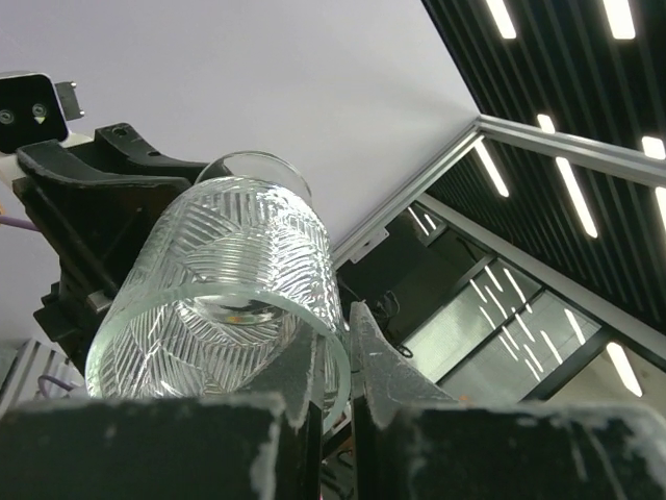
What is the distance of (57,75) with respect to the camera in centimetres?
67.8

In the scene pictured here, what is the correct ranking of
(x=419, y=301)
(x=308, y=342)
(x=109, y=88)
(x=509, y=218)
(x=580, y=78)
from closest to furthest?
(x=308, y=342) < (x=109, y=88) < (x=580, y=78) < (x=509, y=218) < (x=419, y=301)

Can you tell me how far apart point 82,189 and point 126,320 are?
0.14m

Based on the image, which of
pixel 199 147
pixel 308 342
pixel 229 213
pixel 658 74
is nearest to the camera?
pixel 308 342

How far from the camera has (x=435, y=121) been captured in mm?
903

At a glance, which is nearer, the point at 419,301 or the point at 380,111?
the point at 380,111

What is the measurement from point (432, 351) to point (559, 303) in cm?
127.5

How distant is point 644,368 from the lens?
11.607ft

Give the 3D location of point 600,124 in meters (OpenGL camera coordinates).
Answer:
(1.438, 0.673, -2.346)

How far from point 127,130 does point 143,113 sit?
506 millimetres

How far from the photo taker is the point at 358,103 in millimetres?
839

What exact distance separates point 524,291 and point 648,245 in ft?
5.29

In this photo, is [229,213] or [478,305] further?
[478,305]

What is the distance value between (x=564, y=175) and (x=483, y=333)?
1.85 metres

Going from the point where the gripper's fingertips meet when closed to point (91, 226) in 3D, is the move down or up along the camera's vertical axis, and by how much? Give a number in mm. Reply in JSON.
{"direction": "up", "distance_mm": 31}

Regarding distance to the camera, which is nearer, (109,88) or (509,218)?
(109,88)

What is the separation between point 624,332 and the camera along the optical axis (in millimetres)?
3538

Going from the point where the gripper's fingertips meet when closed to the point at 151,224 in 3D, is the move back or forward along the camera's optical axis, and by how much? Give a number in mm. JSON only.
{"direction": "forward", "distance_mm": 58}

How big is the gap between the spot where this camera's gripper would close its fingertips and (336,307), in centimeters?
2.5

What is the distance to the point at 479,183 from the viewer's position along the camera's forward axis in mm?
4306

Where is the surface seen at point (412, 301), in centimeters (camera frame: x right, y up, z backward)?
(86.4, -55.7, -484.0)

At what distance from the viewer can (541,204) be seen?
3.60 metres

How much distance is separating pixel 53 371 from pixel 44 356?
0.03 metres

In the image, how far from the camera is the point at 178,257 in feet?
0.40

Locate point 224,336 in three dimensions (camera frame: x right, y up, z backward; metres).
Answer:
(-0.037, -0.030, -0.156)

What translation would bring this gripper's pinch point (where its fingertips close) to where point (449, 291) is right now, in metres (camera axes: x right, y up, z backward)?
(1.219, -0.414, -4.544)

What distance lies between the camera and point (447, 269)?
15.907 feet
